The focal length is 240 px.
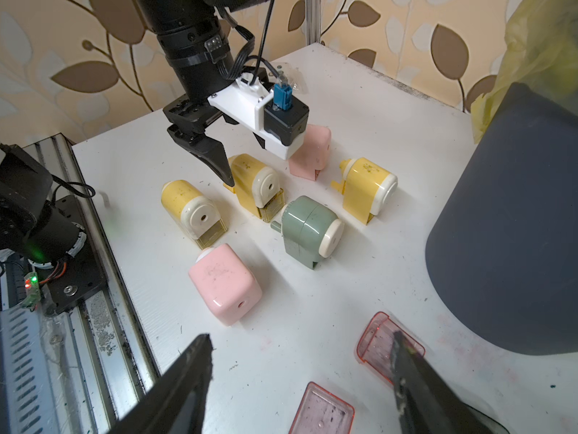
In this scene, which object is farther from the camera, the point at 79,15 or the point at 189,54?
the point at 79,15

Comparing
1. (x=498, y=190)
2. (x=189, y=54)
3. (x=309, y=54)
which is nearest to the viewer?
(x=498, y=190)

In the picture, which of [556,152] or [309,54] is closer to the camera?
[556,152]

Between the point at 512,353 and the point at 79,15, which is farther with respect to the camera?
the point at 79,15

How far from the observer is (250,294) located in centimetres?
27.7

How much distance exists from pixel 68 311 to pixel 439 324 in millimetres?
485

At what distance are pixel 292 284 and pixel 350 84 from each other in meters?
0.526

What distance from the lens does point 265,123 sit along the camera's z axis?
23.3cm

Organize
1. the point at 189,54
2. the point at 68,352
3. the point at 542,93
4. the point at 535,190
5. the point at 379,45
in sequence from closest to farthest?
1. the point at 542,93
2. the point at 535,190
3. the point at 189,54
4. the point at 68,352
5. the point at 379,45

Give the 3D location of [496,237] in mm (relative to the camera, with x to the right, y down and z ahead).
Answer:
(179, 16, 200)

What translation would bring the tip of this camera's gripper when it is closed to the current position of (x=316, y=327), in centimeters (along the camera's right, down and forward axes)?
(3.0, 8.0, 21.1)

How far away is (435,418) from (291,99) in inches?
8.74

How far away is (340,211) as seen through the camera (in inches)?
15.71

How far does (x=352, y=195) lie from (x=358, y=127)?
0.234m

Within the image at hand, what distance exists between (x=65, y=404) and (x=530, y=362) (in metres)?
0.525

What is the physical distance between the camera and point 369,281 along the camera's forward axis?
0.332 m

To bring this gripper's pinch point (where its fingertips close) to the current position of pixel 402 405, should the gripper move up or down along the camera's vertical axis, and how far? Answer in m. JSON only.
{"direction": "down", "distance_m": 0.018}

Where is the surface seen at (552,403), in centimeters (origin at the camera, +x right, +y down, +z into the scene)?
(27.8, 18.4, 24.4)

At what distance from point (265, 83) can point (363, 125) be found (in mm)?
342

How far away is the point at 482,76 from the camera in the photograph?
0.479m

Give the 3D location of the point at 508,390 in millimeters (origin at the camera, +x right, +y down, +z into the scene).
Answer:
(238, 176, 253)

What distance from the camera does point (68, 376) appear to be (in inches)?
11.86

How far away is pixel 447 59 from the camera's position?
1.672 feet

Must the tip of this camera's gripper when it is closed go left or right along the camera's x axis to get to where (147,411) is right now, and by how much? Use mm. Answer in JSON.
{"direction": "left", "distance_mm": 44}

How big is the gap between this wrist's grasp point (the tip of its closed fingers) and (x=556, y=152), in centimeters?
18.4

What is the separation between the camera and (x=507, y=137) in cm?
17.3

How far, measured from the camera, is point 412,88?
59.4cm
